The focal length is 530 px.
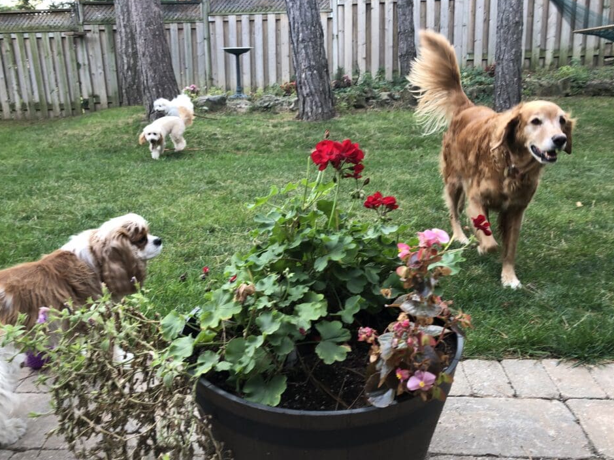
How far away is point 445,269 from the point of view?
5.53ft

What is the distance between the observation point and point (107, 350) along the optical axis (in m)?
1.73

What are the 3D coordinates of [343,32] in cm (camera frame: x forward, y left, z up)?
(1094, -74, 407)

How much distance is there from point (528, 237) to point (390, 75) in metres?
7.08

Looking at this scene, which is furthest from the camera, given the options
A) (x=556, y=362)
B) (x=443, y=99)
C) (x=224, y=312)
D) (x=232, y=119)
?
(x=232, y=119)

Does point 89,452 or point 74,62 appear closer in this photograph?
point 89,452

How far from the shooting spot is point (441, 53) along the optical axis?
4658 mm

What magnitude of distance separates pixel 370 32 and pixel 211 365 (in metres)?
10.3

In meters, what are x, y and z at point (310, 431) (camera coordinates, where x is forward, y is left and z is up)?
(1.57, -0.01, -0.60)

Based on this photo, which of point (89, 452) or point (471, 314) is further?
point (471, 314)

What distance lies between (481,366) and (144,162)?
584 centimetres

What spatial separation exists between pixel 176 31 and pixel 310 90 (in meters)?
4.41

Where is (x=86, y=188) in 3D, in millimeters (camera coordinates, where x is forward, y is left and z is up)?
(6174, 2579, 489)

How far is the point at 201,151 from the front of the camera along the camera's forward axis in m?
8.01

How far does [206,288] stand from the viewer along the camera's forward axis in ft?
7.85

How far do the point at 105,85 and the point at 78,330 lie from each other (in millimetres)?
10235

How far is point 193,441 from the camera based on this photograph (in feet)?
5.72

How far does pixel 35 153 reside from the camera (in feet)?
27.0

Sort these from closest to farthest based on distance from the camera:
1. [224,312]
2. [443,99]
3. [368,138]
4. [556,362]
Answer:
[224,312]
[556,362]
[443,99]
[368,138]

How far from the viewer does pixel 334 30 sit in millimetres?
10978

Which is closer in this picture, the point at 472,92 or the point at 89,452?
the point at 89,452

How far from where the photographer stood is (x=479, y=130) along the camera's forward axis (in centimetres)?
400

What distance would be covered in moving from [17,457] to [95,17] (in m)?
11.0
